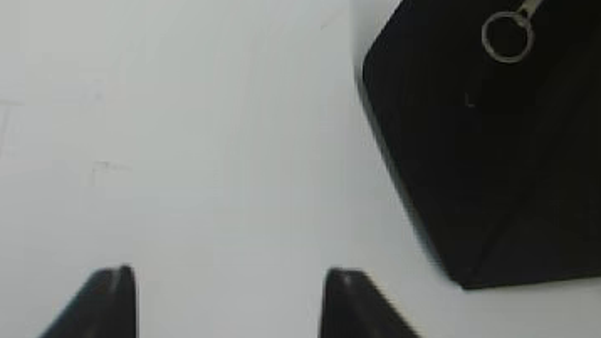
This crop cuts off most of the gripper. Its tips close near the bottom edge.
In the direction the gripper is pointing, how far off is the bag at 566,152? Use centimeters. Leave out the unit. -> 24.2
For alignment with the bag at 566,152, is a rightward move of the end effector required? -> yes
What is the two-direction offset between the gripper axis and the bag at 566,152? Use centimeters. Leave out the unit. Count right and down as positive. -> 15.3, 7.6
